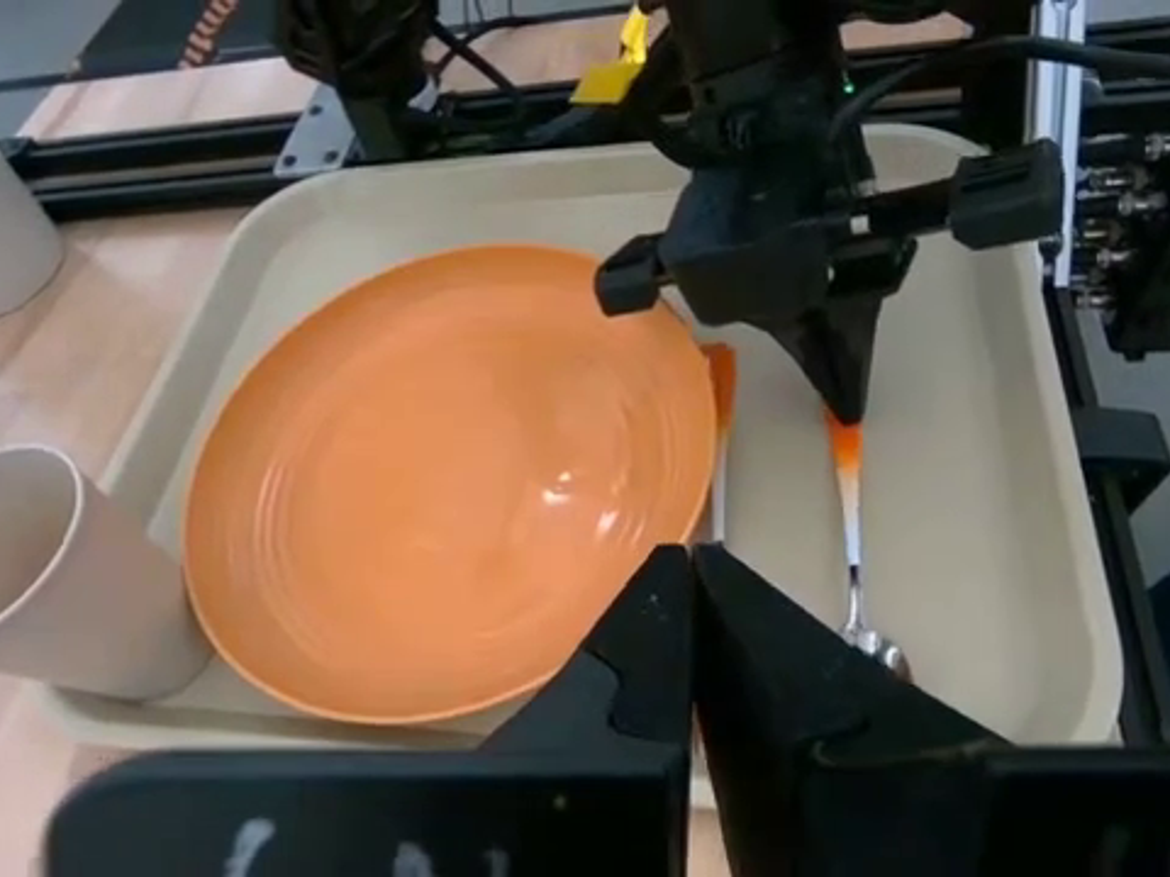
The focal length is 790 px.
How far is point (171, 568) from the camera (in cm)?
33.2
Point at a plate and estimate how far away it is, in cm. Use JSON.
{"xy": [454, 461], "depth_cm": 38.1}
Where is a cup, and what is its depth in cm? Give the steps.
Location: (28, 617)
Edge pixels: (24, 676), (67, 459)
Size in pixels = sqrt((67 - 24)^2 + (676 - 459)^2) = 221 px
Actual size ≈ 8.0 cm
Depth = focal length * actual size / size in pixels = 790 * 8.0 / 221 = 28.6 cm
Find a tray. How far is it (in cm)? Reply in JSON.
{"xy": [990, 607], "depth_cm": 30.2}
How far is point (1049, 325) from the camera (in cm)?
33.9
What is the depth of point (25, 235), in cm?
50.7
